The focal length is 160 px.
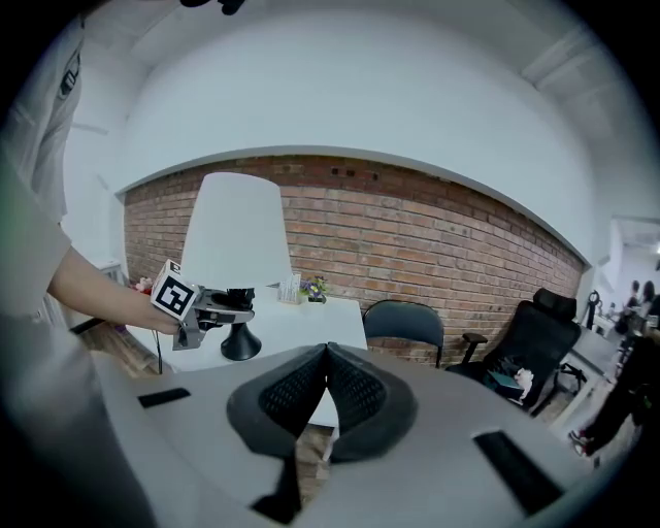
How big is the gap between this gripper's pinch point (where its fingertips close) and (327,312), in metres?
0.551

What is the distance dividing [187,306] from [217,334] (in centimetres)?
29.1

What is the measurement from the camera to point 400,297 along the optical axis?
75.8 centimetres

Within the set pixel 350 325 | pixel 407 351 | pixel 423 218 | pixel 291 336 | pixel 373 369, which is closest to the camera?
pixel 373 369

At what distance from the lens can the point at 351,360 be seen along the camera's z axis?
0.261 ft

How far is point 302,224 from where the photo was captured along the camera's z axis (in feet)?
2.415

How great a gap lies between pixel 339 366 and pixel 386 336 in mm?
739

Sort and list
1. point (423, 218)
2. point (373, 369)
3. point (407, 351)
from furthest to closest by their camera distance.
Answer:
point (407, 351)
point (423, 218)
point (373, 369)

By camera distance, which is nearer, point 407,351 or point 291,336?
point 291,336

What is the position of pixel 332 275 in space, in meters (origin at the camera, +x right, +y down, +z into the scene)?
(0.011, 0.054, 0.773)

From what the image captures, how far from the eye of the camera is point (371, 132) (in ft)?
1.622

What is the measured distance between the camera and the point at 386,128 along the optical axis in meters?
0.484

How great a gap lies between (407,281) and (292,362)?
78.0 cm

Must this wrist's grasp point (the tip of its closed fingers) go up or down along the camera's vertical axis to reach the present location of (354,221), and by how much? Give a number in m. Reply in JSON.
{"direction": "up", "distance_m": 0.259}

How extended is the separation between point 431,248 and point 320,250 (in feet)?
1.827

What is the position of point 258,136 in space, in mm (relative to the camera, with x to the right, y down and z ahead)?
(-313, -560, 528)

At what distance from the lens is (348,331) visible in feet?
1.744

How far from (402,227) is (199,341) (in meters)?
0.825

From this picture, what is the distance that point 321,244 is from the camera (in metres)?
0.748

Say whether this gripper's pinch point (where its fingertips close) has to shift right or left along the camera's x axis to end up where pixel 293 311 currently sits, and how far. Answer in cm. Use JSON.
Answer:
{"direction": "left", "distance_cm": 14.4}

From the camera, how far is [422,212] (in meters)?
0.666

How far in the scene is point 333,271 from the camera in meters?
0.768

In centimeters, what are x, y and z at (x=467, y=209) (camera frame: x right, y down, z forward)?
(71.5, -28.8, 62.9)

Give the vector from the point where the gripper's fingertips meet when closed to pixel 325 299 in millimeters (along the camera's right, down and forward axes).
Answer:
(-12, 77, 470)

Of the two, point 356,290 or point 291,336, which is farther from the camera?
point 356,290

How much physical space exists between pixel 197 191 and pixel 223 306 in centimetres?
95.8
